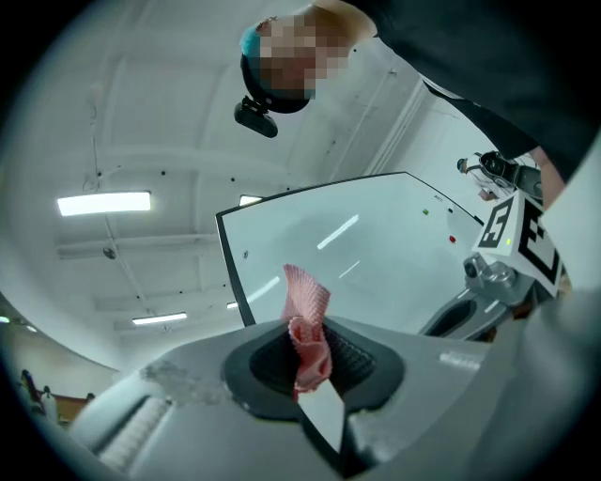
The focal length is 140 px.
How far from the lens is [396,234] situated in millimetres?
407

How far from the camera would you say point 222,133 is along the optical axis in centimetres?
155.4

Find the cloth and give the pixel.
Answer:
[307,329]

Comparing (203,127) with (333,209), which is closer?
(333,209)

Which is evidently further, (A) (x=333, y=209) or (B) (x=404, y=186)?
(B) (x=404, y=186)

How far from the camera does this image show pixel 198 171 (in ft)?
5.584

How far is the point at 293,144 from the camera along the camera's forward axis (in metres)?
2.218

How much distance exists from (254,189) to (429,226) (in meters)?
2.578

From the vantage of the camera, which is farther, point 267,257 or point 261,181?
point 261,181

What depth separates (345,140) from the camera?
8.630 ft

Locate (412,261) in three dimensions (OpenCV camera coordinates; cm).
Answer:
(30.4, 5.1, 34.0)

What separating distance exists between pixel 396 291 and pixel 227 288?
4047 mm

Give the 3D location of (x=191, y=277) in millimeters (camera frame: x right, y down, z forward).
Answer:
(-2505, 760, 2604)

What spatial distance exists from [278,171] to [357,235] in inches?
98.90

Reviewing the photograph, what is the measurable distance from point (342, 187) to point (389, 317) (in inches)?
19.60

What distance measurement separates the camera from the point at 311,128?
2.149m

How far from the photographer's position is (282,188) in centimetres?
270.3

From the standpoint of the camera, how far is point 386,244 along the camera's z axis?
372 millimetres
